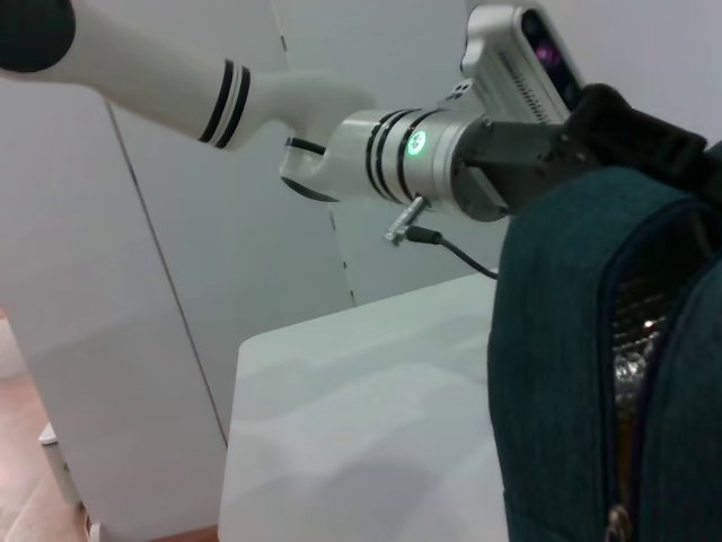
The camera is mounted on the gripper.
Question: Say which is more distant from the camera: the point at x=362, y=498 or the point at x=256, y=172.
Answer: the point at x=256, y=172

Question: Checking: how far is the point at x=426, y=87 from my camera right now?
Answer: ~135 cm

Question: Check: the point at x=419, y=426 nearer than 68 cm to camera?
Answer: yep

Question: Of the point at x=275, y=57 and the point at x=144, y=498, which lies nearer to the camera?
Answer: the point at x=275, y=57

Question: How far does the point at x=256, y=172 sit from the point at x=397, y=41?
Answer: ~39 cm

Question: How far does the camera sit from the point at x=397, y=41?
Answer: ~133 cm

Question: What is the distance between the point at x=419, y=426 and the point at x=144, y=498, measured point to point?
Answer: ~137 cm

